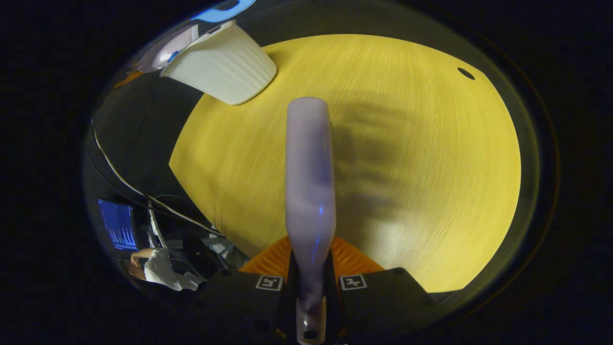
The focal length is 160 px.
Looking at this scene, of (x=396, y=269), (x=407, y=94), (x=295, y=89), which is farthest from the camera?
(x=295, y=89)

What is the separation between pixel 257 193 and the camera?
18.8 centimetres

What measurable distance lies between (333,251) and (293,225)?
0.130 feet

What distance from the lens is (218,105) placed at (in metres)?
0.274

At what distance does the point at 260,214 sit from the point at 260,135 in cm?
11.9

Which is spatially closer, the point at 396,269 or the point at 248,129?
the point at 396,269

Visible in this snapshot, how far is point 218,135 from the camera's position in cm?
24.4

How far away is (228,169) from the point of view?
215 millimetres

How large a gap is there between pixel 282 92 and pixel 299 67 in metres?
0.068

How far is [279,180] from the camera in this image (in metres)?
0.178

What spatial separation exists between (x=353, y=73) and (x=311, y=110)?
0.141 m

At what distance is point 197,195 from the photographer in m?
0.252

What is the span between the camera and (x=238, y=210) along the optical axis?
0.655 ft

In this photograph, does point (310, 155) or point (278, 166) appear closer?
point (310, 155)

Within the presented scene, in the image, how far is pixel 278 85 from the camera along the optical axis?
0.672 feet

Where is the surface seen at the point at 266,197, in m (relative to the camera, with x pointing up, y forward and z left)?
(-0.029, 0.183, 0.050)

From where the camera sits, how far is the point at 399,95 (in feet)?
0.453

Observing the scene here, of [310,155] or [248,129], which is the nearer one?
[310,155]

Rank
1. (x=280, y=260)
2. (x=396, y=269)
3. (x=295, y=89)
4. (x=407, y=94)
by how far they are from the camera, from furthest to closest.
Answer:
1. (x=295, y=89)
2. (x=407, y=94)
3. (x=280, y=260)
4. (x=396, y=269)

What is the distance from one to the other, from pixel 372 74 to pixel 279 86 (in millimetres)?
144

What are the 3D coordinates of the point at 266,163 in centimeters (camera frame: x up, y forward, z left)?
(1.8, 18.7, 5.1)

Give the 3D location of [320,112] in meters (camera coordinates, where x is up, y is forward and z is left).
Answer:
(0.050, 0.097, -0.009)

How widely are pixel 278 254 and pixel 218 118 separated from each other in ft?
1.008
